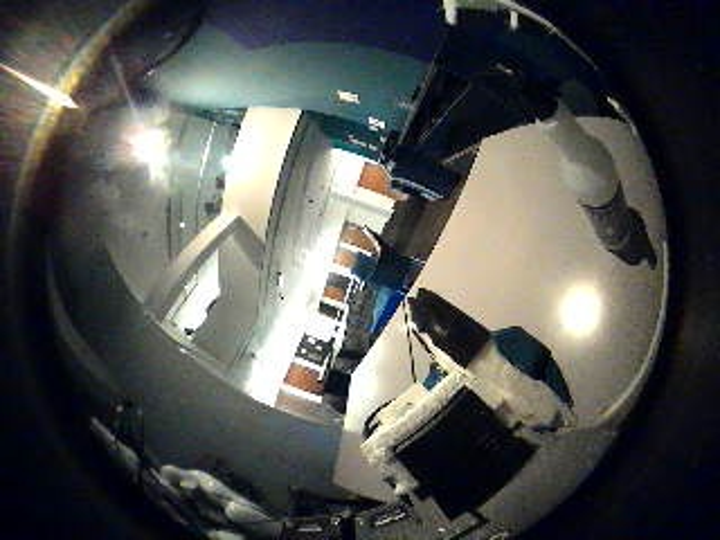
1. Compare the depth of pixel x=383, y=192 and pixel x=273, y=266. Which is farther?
Pixel x=383, y=192
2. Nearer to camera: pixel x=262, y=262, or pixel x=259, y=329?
Pixel x=262, y=262
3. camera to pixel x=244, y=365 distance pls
4.01 m
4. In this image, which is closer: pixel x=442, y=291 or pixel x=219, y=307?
Pixel x=442, y=291
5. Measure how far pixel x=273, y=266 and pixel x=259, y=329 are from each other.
1.99 m
